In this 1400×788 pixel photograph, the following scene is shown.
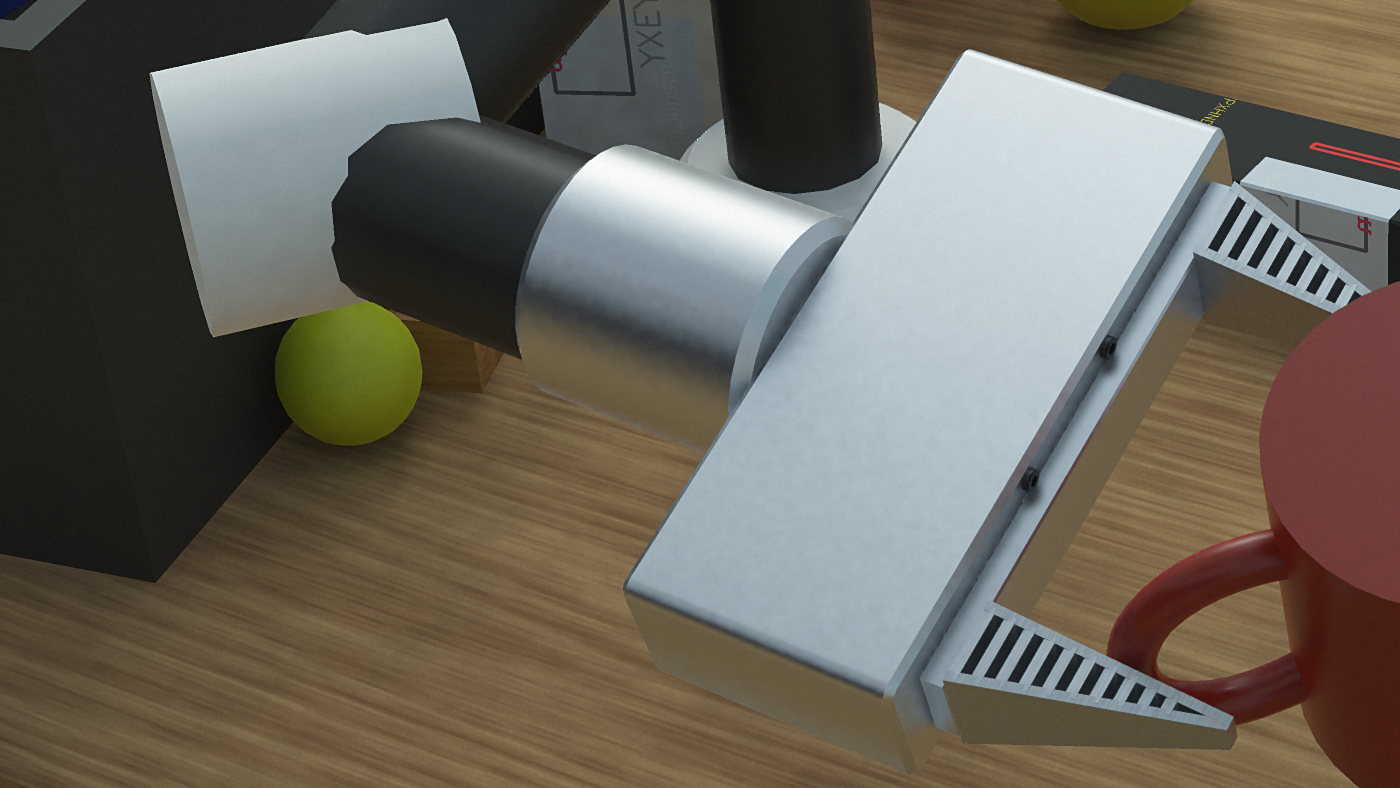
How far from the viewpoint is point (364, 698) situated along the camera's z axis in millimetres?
955

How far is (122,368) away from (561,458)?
135mm

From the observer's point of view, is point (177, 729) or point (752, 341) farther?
point (177, 729)

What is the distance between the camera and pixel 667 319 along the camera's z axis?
738 mm

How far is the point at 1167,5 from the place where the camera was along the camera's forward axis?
46.88 inches

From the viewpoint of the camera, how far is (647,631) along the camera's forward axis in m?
0.722

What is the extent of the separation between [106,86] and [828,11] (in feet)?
0.722

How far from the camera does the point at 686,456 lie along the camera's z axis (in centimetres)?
103.3

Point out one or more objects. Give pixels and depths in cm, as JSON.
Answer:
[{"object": "ball", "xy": [348, 373], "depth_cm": 102.7}]

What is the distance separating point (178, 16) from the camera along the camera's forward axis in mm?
977

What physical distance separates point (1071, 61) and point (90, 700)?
41.8 centimetres

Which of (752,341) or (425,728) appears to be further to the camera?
(425,728)

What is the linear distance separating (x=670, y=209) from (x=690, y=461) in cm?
28.8

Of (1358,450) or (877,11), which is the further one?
(877,11)

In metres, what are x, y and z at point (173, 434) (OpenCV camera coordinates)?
(-0.147, 0.011, 1.006)

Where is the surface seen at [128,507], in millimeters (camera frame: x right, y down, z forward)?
(-158, 31, 995)

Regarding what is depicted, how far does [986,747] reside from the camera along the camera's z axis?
2.993ft

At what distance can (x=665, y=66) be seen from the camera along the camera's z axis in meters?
1.149
